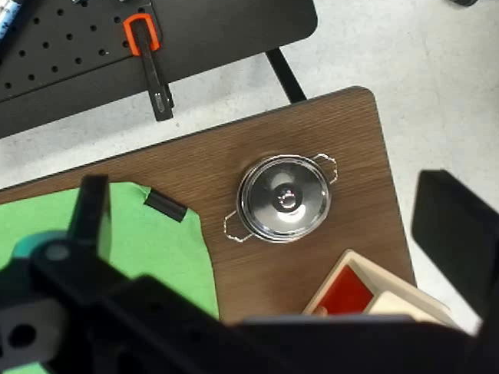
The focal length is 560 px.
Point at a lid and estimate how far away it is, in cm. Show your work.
Position in the image: (283, 192)
Edges: (238, 198), (329, 198)
Span in the image = 329 - 238 = 91 px
Real span ~ 10.1 cm
Distance from the camera = focal length * real span / span in the image = 560 * 10.1 / 91 = 62.2 cm
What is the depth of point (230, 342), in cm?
8.1
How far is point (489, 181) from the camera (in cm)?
134.4
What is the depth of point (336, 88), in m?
1.302
